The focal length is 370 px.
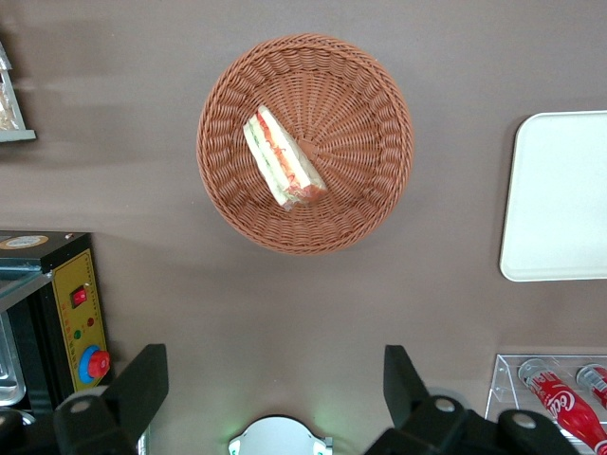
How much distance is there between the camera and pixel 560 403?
55.7cm

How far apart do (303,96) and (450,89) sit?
0.210 metres

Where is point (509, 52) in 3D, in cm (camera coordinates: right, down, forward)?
(28.4, -25.1, 51.0)

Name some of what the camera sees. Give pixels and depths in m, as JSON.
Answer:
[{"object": "round reddish-brown woven wicker basket", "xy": [365, 114], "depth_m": 0.521}]

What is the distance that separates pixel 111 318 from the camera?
0.639m

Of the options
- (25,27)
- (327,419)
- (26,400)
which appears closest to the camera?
(25,27)

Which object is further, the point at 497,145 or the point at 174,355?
the point at 174,355

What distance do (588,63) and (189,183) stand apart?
0.600 metres

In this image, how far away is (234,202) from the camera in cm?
54.0

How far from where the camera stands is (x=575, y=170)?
1.824ft

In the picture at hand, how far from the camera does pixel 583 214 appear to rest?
0.577m

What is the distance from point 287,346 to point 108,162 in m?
0.420

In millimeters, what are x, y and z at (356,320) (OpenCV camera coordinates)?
(87, 153, 636)

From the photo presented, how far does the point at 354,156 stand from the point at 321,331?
305 millimetres

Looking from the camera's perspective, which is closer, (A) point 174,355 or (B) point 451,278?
(B) point 451,278

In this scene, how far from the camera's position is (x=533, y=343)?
64.8 centimetres

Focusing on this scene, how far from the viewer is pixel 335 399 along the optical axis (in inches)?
27.03

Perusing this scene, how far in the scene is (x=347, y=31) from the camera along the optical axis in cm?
50.4
